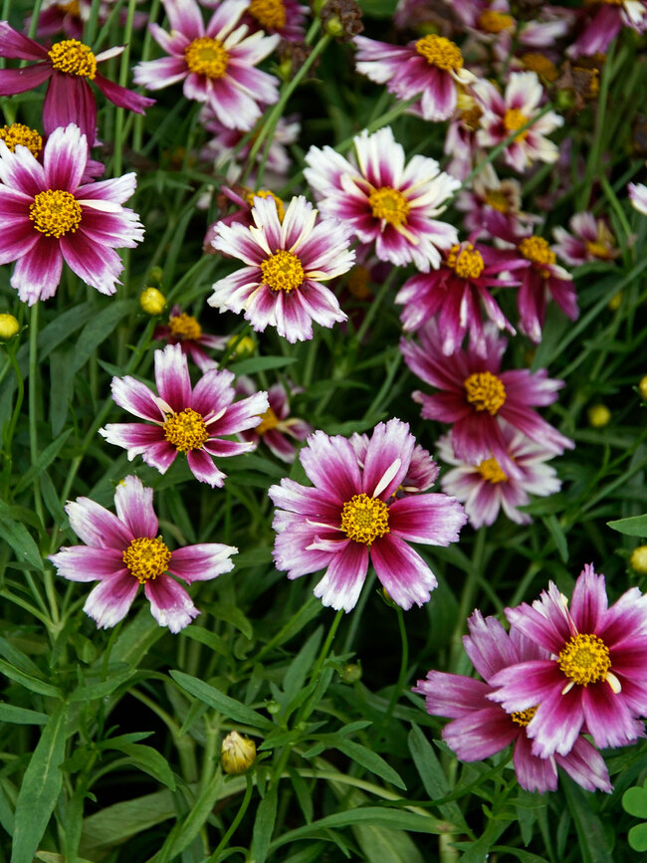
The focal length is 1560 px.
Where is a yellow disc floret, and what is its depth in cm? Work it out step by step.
Position in the image: (584, 659)
Opposite edges: (557, 657), (610, 662)
Apparent size = sqrt((610 - 557)^2 + (662 - 657)^2) = 53 px
Actual size: about 1.3 cm
Distance from the camera = focal length * actual size / apparent size = 1560 * 1.3 / 53 = 38.3 cm
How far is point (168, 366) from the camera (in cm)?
41.7
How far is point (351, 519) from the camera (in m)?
0.395
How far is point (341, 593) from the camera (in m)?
0.384
